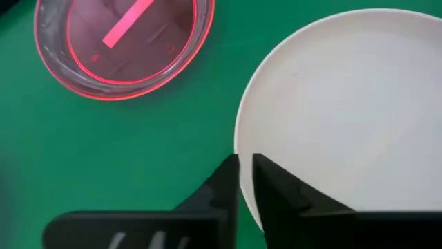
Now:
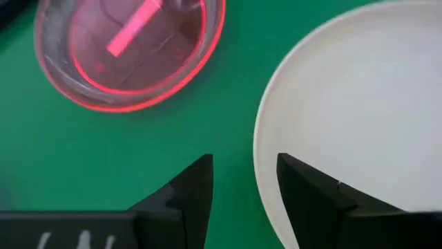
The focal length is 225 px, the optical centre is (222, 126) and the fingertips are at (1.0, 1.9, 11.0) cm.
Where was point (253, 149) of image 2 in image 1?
[234, 144]
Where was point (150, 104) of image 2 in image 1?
[142, 94]
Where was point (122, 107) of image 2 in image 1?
[116, 97]
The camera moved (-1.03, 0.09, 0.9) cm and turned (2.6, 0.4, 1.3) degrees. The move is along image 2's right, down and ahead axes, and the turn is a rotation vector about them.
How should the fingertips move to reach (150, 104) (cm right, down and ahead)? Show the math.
Same point in image 1: (142, 94)
Lens distortion: small
Corrected for the turn = (142, 94) rotated by (-2.6, -0.4, -1.3) degrees = (140, 106)
Disparity in x = 140 - 150 = -10 px
Pixels from centre = 140 - 222 = -82 px
Depth = (focal length * move right - pixels from centre * move ahead) / disparity = (225 * (-1.03) - (-82) * 0.9) / (-10) = (-231.75 - (-73.8)) / (-10) = -157.95 / (-10) = 15.8 cm
Right of the camera = (x - centre x) * depth / focal length = (150 - 222) * 15.8 / 225 = -5.1 cm
Down from the camera = (y - centre y) * depth / focal length = (104 - 126) * 15.8 / 225 = -1.5 cm
From the fingertips = (right, down, depth) - fingertips = (-5.1, -1.5, 15.8) - (1.0, 1.9, 11.0) = (-6.1, -3.4, 4.8) cm
Between the fingers? no
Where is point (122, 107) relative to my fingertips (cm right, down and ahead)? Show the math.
Same point in image 1: (116, 97)
Lens distortion: small
Corrected for the turn = (116, 97) rotated by (-2.6, -0.4, -1.3) degrees = (114, 110)
Disparity in x = 114 - 122 = -8 px, too small to triangulate
Depth by eye: about 16.7 cm
Right of the camera = (x - centre x) * depth / focal length = (122 - 222) * 16.7 / 225 = -7.4 cm
Down from the camera = (y - centre y) * depth / focal length = (107 - 126) * 16.7 / 225 = -1.4 cm
From the fingertips = (right, down, depth) - fingertips = (-7.4, -1.4, 16.7) - (1.0, 1.9, 11.0) = (-8.4, -3.3, 5.7) cm
Between the fingers? no
